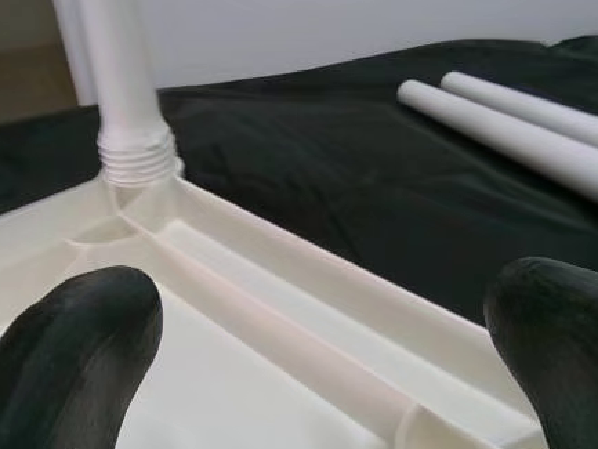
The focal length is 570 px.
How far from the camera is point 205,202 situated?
35.2 cm

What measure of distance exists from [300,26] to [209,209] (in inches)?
13.30

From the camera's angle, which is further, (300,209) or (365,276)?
(300,209)

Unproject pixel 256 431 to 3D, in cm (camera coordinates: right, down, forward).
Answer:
(-1.9, 9.2, 24.7)

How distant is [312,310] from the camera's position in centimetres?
30.8

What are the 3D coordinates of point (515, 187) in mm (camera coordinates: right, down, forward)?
(157, -27, 417)

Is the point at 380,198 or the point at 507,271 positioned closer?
the point at 507,271

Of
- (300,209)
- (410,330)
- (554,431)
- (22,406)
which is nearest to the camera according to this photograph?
(22,406)

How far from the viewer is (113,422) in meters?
0.081

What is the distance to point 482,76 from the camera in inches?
24.33

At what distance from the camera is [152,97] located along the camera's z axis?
33.9 cm

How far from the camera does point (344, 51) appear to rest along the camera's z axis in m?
0.652

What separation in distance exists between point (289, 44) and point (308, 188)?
259mm

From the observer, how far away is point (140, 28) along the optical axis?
0.318 meters

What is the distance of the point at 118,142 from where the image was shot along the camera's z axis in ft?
1.093

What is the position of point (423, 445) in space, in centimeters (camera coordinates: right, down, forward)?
(5.1, 9.1, 22.9)

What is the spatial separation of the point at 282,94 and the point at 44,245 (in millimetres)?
325

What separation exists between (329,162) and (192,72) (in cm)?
20.6

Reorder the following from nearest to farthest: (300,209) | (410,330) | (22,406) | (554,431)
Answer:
1. (22,406)
2. (554,431)
3. (410,330)
4. (300,209)

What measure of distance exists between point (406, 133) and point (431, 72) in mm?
154

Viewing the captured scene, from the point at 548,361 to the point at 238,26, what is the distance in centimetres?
55.8

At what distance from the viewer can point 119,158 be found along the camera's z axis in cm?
33.6

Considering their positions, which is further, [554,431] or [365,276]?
[365,276]
